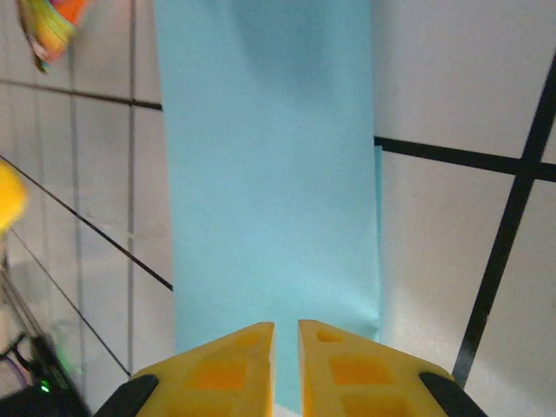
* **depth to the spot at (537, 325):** 0.08 meters
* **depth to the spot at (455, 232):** 0.09 meters
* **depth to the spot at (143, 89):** 0.19 meters
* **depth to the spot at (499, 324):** 0.09 meters
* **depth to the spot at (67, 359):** 0.38 meters
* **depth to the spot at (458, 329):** 0.10 meters
